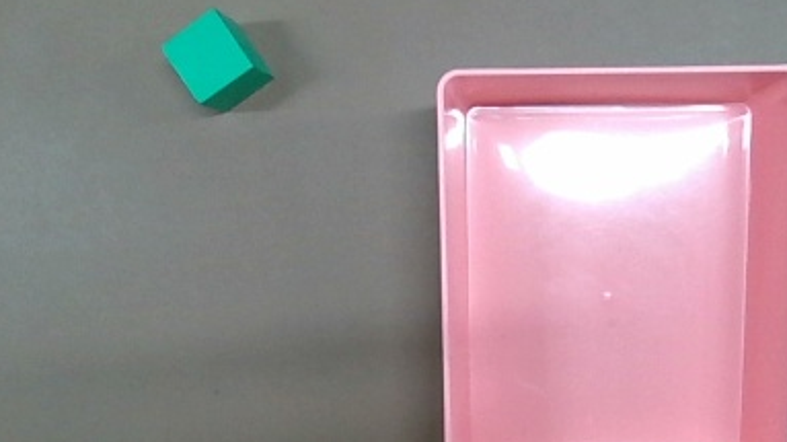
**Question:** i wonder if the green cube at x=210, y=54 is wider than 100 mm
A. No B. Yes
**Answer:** A. No

